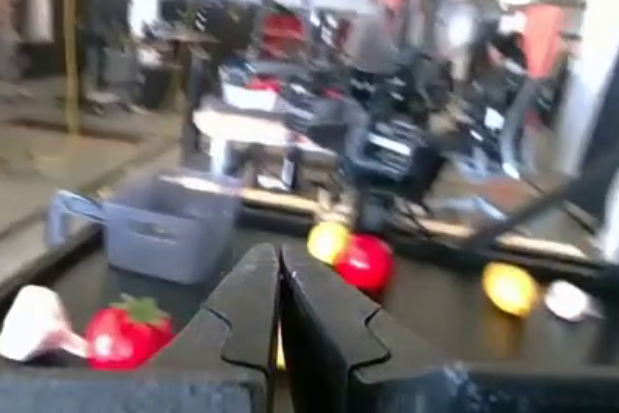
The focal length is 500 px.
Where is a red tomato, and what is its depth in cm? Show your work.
Location: (127, 334)
Edges: (89, 357), (162, 312)
Size in pixels = sqrt((162 - 89)**2 + (357 - 312)**2) = 86 px
True size ~ 6.3 cm
Depth = focal length * true size / size in pixels = 500 * 6.3 / 86 = 36.6 cm
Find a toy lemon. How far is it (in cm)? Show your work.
Location: (509, 284)
Edges: (498, 308), (519, 267)
Size in pixels = sqrt((519 - 498)**2 + (308 - 267)**2) = 46 px
True size ~ 5.6 cm
Depth = focal length * true size / size in pixels = 500 * 5.6 / 46 = 60.9 cm
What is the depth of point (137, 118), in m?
4.893
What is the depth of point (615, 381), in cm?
3.6
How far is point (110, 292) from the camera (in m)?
0.542
